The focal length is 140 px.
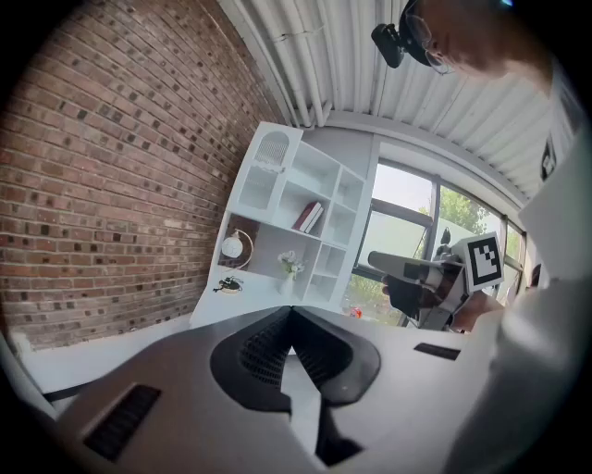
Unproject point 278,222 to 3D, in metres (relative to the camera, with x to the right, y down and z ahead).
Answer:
(-0.132, -0.111, 1.154)

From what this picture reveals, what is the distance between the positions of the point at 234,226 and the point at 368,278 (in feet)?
5.193

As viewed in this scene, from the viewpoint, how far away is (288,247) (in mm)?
1513

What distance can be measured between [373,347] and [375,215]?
190.2 centimetres

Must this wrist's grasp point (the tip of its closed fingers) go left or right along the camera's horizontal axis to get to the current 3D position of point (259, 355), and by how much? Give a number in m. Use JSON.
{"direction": "left", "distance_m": 0.029}

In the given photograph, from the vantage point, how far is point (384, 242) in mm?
1590

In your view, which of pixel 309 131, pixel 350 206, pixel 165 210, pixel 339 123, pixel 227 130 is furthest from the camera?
pixel 309 131

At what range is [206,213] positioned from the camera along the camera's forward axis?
913 millimetres

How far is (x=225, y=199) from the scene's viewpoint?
3.414 feet

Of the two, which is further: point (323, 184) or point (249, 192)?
point (323, 184)

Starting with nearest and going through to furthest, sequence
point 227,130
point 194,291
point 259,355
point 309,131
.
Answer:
point 259,355, point 227,130, point 194,291, point 309,131

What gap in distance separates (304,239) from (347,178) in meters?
0.724

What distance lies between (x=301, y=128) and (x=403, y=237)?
188.6 centimetres

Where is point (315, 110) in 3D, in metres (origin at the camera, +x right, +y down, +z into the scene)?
(0.212, -1.254, 1.110)

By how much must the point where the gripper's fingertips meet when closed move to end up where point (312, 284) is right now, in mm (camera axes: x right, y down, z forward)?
(170, 445, 1265)

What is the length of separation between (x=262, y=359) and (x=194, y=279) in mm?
1187

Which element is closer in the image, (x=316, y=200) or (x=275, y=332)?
(x=275, y=332)

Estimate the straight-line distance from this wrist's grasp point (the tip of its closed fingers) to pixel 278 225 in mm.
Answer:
824

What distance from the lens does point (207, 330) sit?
0.061m

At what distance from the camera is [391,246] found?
156.1 cm

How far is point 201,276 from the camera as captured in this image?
996mm

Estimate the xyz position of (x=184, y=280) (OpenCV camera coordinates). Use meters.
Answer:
(-0.811, 0.325, 0.847)

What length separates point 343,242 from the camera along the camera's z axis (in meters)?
1.172

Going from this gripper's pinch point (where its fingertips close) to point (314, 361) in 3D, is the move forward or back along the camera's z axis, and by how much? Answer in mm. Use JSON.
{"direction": "back", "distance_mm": 37}

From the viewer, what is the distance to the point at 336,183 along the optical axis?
1.039m

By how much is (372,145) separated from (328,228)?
1162mm

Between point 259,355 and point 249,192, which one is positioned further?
point 249,192
